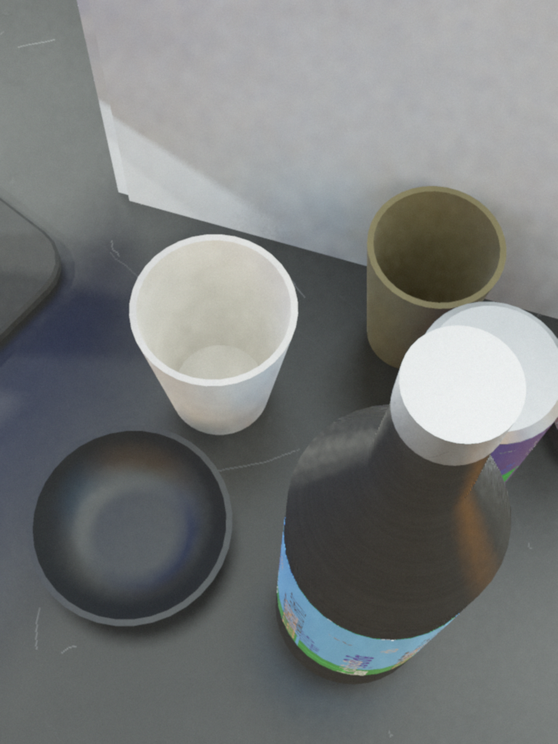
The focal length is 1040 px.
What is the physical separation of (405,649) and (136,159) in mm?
304

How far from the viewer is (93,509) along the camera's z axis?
21.11 inches

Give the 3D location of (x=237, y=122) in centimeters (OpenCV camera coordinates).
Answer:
(-2.0, -12.2, 50.9)

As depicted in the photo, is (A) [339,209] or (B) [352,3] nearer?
(B) [352,3]

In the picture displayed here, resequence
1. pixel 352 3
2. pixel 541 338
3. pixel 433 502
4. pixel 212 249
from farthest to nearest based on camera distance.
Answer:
pixel 212 249, pixel 541 338, pixel 352 3, pixel 433 502

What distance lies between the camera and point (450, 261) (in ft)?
1.791

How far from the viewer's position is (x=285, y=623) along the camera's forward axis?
47.5 centimetres

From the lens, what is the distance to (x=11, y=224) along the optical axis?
592 mm

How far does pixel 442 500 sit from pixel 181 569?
26.3 centimetres

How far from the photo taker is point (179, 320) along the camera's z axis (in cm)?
53.5

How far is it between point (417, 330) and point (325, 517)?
0.668 feet

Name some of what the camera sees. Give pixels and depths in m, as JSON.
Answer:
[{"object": "cup", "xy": [214, 328], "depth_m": 0.557}]

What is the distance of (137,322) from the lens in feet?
1.552

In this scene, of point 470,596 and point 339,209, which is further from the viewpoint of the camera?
point 339,209

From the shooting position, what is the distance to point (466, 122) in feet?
1.503

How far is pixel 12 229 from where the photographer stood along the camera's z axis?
591 millimetres

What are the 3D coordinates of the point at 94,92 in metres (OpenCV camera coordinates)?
(-0.113, -0.171, 0.640)

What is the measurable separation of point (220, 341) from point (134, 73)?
15.0cm
